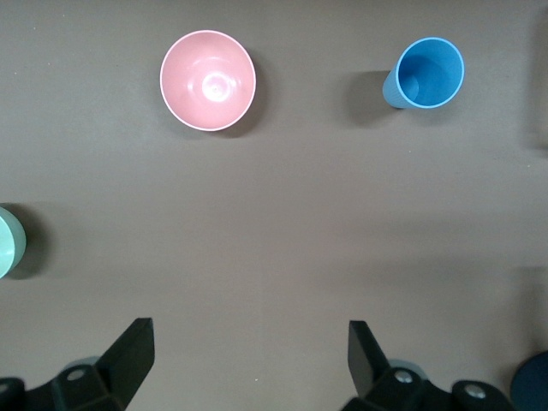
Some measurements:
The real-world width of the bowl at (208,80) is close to 13.4 centimetres.
